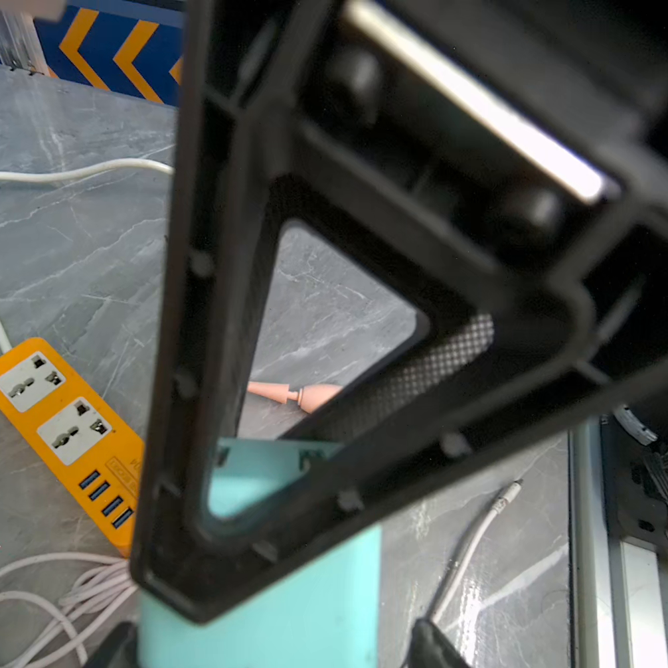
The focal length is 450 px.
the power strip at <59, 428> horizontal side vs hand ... left
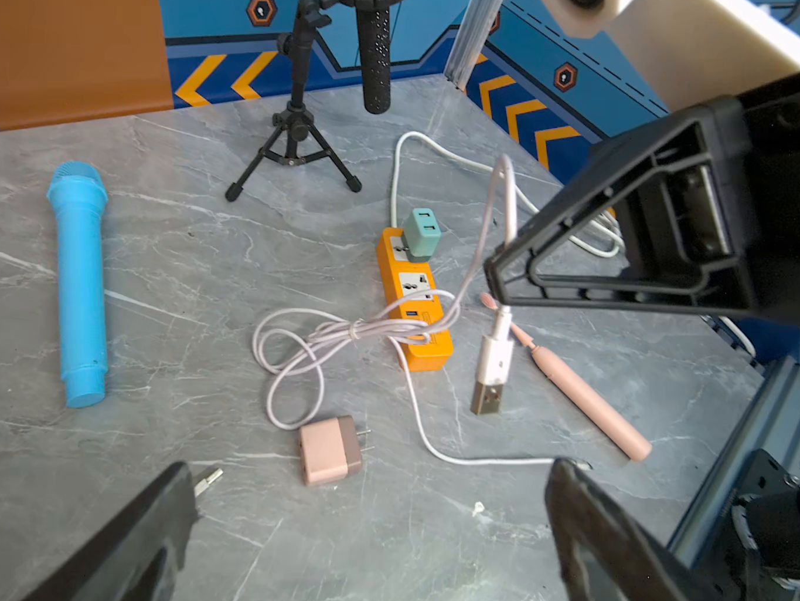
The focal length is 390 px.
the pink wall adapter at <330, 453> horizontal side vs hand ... left
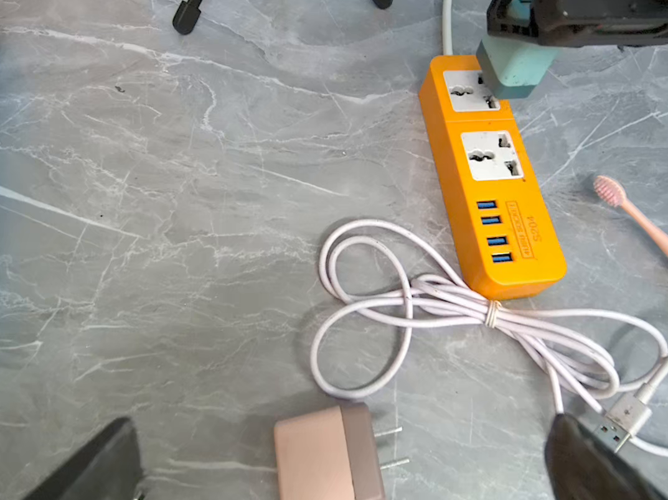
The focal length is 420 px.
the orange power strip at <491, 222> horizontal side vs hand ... right
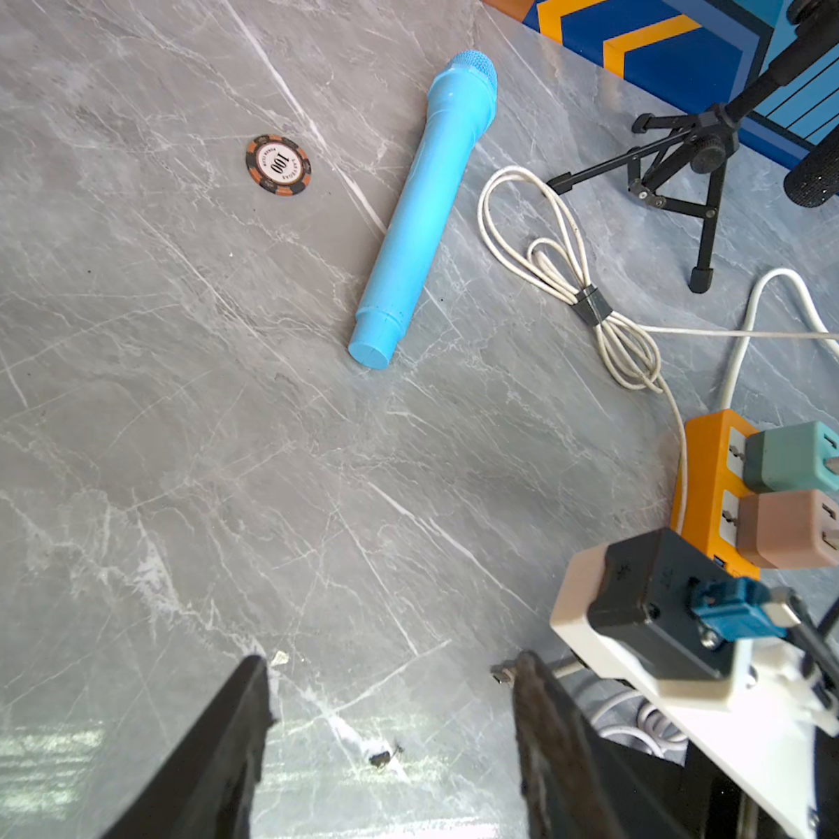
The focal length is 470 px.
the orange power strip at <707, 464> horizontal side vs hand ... right
